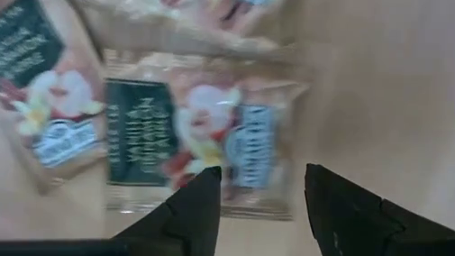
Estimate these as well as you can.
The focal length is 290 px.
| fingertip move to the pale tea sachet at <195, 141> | left by 1 in, then up by 0 in, then forward by 1 in |
